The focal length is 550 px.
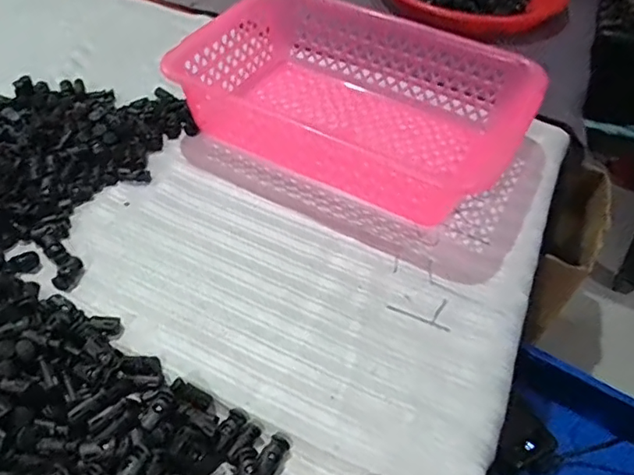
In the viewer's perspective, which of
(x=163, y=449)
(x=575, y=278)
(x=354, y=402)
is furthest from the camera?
(x=575, y=278)

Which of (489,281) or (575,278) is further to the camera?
(575,278)

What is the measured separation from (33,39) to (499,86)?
1.614 feet

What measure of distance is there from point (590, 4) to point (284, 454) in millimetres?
532

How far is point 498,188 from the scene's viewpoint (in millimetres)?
483

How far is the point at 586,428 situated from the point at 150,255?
20.73 inches

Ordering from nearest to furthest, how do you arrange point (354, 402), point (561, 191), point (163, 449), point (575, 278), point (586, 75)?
point (163, 449) → point (354, 402) → point (586, 75) → point (575, 278) → point (561, 191)

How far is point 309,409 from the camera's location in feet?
1.13

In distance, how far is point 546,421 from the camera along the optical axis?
2.059 feet

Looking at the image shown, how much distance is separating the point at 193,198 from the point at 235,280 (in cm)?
9.4

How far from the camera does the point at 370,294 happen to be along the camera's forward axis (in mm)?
412

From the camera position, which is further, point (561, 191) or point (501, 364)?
point (561, 191)

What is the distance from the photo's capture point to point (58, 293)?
0.38 m

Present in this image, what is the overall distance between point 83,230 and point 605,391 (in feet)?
1.84

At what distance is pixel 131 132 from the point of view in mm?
489

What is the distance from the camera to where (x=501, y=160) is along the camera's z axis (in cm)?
48.6

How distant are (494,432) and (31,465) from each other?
272mm

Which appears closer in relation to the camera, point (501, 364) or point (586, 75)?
point (501, 364)

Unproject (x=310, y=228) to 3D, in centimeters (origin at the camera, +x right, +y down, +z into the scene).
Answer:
(-0.5, -0.7, 45.1)

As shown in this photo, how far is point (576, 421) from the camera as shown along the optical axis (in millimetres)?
636

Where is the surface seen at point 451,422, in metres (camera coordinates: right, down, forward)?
(0.085, 0.117, 0.346)

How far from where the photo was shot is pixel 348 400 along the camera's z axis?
35.2 centimetres

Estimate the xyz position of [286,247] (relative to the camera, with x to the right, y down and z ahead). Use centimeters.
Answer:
(-2.5, 0.8, 43.7)
